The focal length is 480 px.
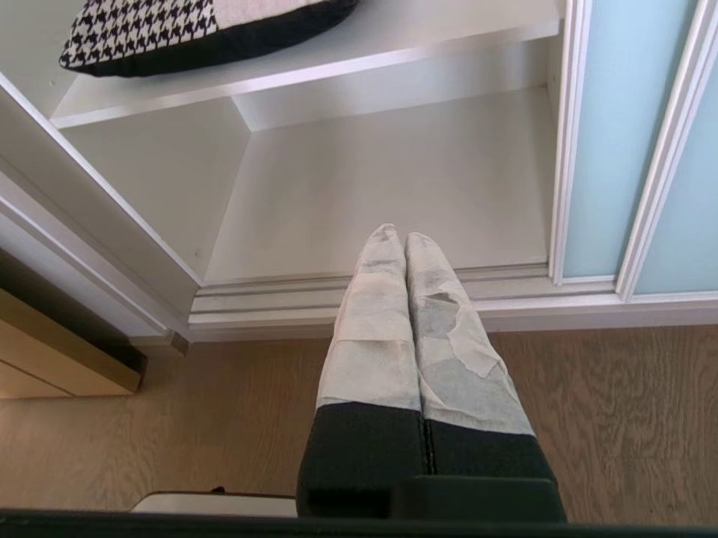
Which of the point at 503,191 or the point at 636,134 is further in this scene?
the point at 503,191

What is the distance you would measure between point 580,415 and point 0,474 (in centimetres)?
114.9

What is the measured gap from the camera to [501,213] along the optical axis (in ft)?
3.079

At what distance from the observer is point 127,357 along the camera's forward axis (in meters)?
1.050

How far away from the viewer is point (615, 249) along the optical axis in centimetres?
73.4

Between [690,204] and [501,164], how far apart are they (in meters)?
0.455

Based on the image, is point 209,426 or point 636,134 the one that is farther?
point 209,426

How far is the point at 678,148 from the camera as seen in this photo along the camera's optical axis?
0.509m

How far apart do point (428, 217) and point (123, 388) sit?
2.341 feet

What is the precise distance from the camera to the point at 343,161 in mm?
1128

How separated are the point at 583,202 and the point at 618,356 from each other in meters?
0.324

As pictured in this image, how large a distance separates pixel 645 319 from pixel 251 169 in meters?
0.904

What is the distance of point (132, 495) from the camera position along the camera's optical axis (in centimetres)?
89.0

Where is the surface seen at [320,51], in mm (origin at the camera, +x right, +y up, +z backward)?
(-47, 262, -577)

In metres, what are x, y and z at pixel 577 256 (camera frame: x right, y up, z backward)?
(0.344, 0.019, -0.763)

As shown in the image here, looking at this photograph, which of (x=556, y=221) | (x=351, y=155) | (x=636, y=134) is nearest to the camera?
(x=636, y=134)

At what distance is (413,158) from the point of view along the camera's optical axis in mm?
1079

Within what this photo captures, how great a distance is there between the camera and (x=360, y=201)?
1.049m

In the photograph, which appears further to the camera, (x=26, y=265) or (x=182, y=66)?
(x=26, y=265)

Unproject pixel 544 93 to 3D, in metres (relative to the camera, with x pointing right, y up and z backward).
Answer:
(0.418, 0.396, -1.085)

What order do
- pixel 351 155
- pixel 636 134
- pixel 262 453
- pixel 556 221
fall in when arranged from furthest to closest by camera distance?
pixel 351 155
pixel 262 453
pixel 556 221
pixel 636 134

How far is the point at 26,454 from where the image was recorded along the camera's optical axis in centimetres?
100.2

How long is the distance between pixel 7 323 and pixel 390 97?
0.908 m
